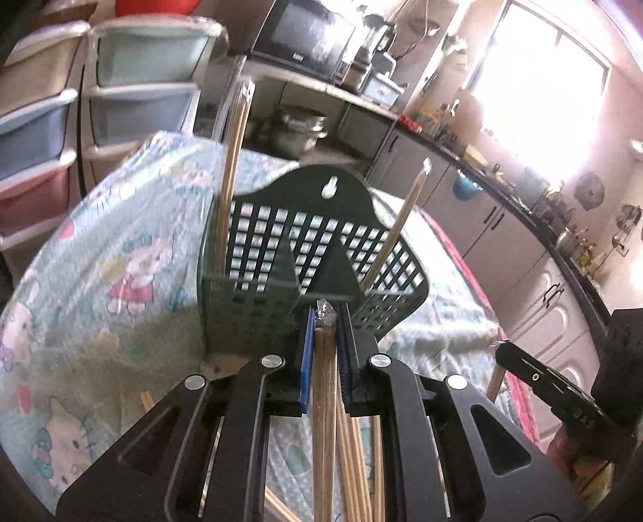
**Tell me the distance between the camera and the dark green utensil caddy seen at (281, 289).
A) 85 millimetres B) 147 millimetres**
B) 147 millimetres

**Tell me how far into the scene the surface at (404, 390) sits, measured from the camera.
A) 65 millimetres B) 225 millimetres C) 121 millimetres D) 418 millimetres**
A) 65 millimetres

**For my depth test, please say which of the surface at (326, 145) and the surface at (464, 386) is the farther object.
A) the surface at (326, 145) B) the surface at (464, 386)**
A) the surface at (326, 145)

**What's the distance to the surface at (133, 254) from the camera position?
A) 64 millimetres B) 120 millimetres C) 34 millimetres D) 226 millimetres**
D) 226 millimetres

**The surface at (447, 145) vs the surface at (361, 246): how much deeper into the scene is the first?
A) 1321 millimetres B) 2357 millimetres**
A) 1321 millimetres

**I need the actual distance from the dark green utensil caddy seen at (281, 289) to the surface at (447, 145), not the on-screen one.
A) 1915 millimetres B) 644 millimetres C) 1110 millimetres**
A) 1915 millimetres

